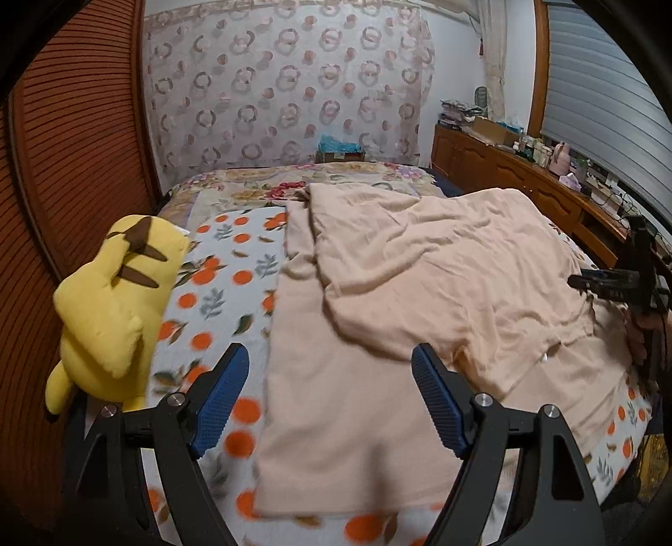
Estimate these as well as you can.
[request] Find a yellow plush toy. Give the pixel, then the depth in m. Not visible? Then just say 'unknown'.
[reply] x=114, y=303, 0.30 metres
